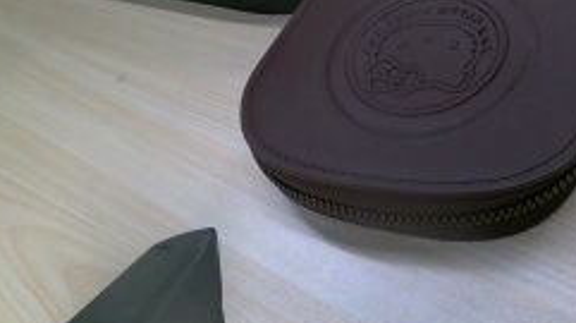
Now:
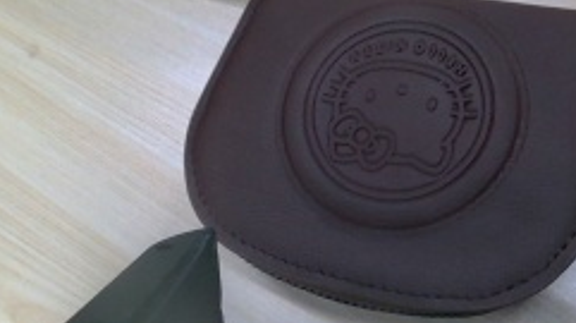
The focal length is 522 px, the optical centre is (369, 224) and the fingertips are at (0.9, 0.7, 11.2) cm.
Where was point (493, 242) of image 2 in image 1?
[510, 137]
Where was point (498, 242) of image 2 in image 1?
[515, 137]
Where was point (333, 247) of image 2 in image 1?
[366, 154]
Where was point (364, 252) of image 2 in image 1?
[394, 155]
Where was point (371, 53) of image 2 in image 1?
[403, 17]
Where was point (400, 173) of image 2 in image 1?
[426, 95]
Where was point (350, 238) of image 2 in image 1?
[381, 146]
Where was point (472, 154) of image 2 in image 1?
[489, 74]
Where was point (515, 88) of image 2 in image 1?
[525, 26]
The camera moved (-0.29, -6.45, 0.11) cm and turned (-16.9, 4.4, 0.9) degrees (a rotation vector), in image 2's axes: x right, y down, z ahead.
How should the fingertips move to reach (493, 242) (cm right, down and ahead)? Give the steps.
Same point in image 1: (510, 137)
Lens distortion: small
With the camera's turn undone = (510, 137) rotated by (16.9, -4.4, -0.9) degrees = (477, -34)
Disparity in y = -34 - 242 = -276 px
Pixels from centre = -34 - 224 = -258 px
Depth = (focal length × move down - pixels from centre × move ahead) / disparity = (522 × (-6.45) - (-258) × 0.11) / (-276) = (-3366.9 - (-28.38)) / (-276) = -3338.52 / (-276) = 12.1 cm
Right of the camera = (x - centre x) × depth / focal length = (493 - 369) × 12.1 / 522 = 2.9 cm
Down from the camera = (y - centre y) × depth / focal length = (242 - 224) × 12.1 / 522 = 0.4 cm
Offset = (right, down, depth) - fingertips = (2.9, 0.4, 12.1) - (0.9, 0.7, 11.2) = (2.0, -0.3, 0.9) cm
Between the fingers? maybe
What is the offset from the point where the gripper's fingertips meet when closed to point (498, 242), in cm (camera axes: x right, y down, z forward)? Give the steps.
Same point in image 1: (515, 137)
Lens distortion: small
With the camera's turn undone = (515, 137) rotated by (16.9, -4.4, -0.9) degrees = (482, -33)
Disparity in y = -33 - 242 = -275 px
Pixels from centre = -33 - 224 = -257 px
Depth = (focal length × move down - pixels from centre × move ahead) / disparity = (522 × (-6.45) - (-257) × 0.11) / (-275) = (-3366.9 - (-28.27)) / (-275) = -3338.63 / (-275) = 12.1 cm
Right of the camera = (x - centre x) × depth / focal length = (498 - 369) × 12.1 / 522 = 3.0 cm
Down from the camera = (y - centre y) × depth / focal length = (242 - 224) × 12.1 / 522 = 0.4 cm
Offset = (right, down, depth) - fingertips = (3.0, 0.4, 12.1) - (0.9, 0.7, 11.2) = (2.1, -0.3, 0.9) cm
Between the fingers? maybe
